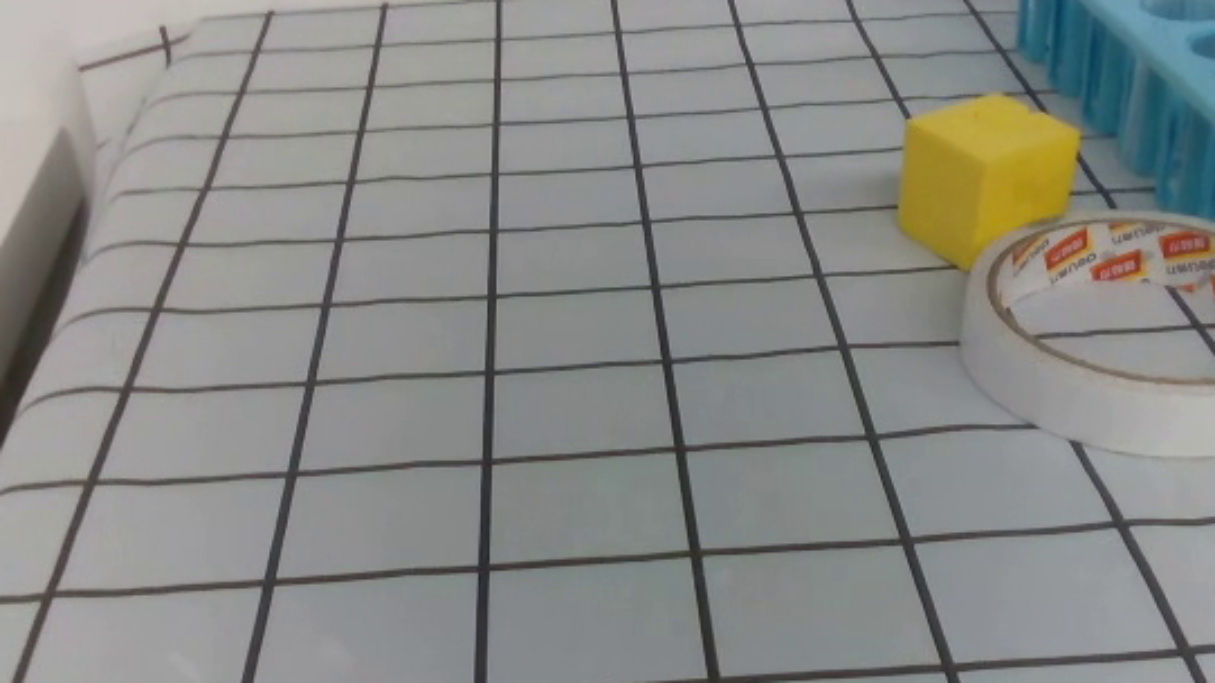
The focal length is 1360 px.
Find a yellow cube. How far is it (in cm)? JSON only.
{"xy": [991, 178], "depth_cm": 39.6}
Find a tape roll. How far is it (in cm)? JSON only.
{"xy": [1139, 326], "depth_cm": 39.1}
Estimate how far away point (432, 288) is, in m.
0.422
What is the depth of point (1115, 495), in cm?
33.3
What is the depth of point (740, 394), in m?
0.372
